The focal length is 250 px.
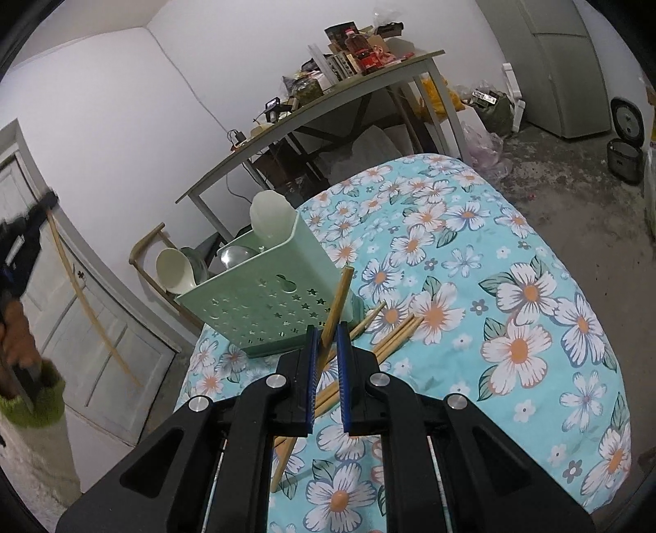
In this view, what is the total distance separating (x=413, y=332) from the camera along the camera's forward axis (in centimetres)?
23.2

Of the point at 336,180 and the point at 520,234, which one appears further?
the point at 336,180

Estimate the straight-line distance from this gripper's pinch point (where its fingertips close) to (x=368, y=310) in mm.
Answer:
168

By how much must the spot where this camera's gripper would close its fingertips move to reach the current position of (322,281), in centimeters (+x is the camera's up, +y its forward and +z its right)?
(2.6, 10.2, -0.3)

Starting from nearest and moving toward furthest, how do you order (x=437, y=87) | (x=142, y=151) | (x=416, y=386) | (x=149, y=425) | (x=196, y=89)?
(x=416, y=386) → (x=437, y=87) → (x=149, y=425) → (x=142, y=151) → (x=196, y=89)

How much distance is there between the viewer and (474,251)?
250 mm

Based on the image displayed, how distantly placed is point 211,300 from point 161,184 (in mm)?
1629

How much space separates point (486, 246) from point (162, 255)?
14.87 inches

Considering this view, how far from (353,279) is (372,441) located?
210mm

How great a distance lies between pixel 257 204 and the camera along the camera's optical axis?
24.2cm

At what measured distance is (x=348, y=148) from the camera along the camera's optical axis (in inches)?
51.10

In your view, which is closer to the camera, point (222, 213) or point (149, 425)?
point (149, 425)

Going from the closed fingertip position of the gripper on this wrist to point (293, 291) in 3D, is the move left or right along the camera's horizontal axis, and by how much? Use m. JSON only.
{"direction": "left", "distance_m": 0.031}

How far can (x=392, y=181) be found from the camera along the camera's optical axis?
1.539 ft

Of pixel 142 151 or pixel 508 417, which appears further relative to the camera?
pixel 142 151

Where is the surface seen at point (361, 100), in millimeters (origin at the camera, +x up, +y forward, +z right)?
(1099, 1350, 232)

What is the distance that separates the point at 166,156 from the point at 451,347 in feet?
6.560

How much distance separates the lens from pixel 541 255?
0.194 metres

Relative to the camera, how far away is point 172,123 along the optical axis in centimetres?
150.0

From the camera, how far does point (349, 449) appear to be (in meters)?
0.177

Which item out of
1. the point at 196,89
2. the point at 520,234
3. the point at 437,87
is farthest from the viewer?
the point at 196,89

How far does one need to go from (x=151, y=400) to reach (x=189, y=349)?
474 millimetres

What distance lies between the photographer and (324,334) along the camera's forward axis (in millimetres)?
118

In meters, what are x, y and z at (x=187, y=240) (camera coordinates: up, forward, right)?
(0.205, 1.508, -0.925)

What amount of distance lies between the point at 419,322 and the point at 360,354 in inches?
6.31

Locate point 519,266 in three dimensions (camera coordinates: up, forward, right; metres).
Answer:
(0.005, 0.202, 0.199)

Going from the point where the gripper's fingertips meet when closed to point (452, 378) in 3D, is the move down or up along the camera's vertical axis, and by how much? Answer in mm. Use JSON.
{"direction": "down", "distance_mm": 52}
